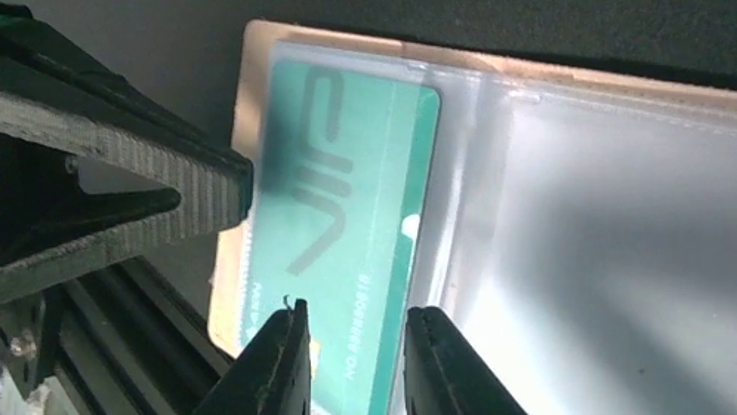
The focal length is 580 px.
How much should the hand move in the plane perpendicular to the gripper's axis to point right at the teal credit card at (348, 141)? Reply in plain English.
Answer:
0.1 inches to the left and 0.3 inches up in the gripper's frame.
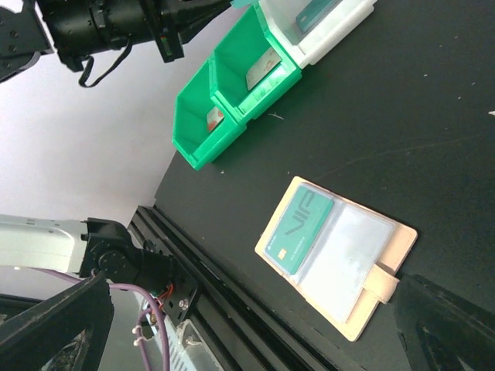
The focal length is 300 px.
How much should the hand move in the plane perpendicular to the gripper's axis to point right at the white bin at (306, 42)? Reply in plain English.
Answer:
2.8 inches to the right and 2.7 inches up in the gripper's frame.
